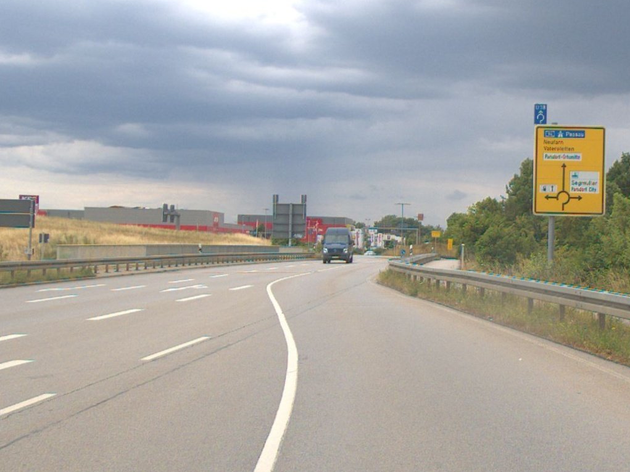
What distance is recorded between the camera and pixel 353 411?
9011 millimetres

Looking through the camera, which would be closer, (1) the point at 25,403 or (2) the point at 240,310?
(1) the point at 25,403

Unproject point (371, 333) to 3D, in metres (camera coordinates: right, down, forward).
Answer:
(0.93, 1.53, 16.52)

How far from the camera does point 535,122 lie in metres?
31.9

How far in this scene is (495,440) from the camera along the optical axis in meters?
7.66

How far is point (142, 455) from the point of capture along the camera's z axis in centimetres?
722

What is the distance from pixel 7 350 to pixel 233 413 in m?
6.38

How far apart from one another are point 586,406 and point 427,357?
4.07 m

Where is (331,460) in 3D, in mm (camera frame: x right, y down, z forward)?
(115, 1512, 7059)

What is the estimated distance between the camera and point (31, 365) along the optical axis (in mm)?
12611

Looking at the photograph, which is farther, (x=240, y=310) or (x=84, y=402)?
(x=240, y=310)

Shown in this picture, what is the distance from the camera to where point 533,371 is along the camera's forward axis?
1160 cm

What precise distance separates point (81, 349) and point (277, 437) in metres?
7.10

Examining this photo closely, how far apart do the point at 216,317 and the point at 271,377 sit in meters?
8.84

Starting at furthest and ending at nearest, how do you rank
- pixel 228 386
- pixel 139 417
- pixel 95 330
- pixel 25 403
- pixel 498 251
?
pixel 498 251 → pixel 95 330 → pixel 228 386 → pixel 25 403 → pixel 139 417

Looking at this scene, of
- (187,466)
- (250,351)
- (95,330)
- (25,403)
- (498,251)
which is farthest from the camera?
(498,251)

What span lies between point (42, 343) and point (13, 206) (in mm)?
24139

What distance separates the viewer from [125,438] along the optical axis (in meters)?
7.89

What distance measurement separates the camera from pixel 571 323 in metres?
16.8

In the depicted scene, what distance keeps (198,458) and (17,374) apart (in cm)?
516

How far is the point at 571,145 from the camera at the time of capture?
3166cm

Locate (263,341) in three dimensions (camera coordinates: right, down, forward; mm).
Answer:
(-783, 1523, 15305)

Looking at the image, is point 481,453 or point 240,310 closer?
point 481,453
